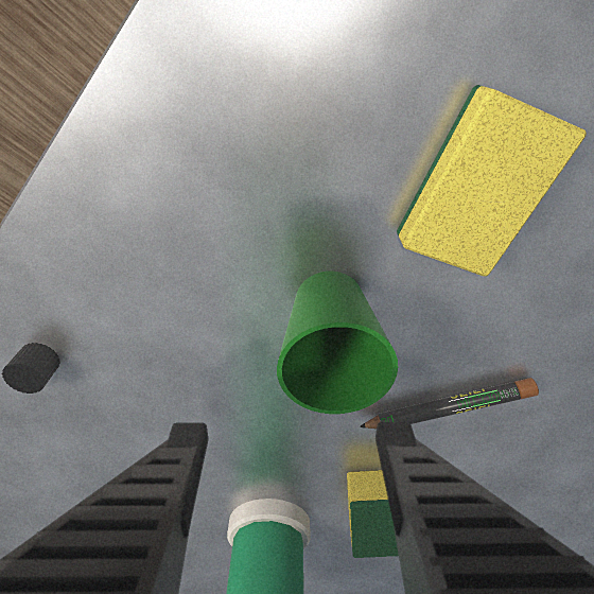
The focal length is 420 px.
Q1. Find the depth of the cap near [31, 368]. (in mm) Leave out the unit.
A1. 318

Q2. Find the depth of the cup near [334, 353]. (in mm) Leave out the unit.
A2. 301

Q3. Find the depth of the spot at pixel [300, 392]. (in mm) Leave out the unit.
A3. 265

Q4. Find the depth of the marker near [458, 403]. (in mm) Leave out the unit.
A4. 354

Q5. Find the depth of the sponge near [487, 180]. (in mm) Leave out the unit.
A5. 242

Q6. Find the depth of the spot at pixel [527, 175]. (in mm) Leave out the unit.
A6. 240

